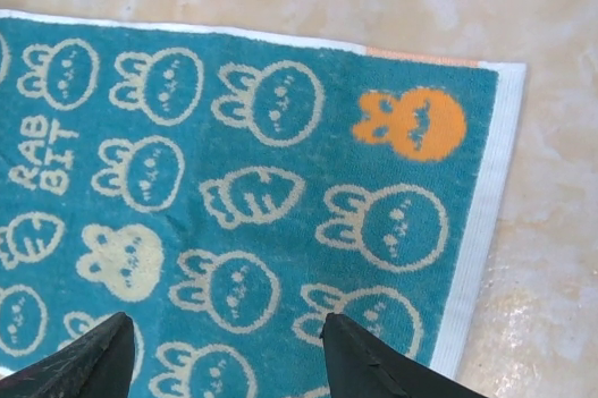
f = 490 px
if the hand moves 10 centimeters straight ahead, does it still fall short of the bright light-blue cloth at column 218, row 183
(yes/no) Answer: yes
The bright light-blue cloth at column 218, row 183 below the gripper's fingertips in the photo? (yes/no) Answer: no
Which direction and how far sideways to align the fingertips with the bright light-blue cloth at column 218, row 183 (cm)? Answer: left 1.1 centimeters
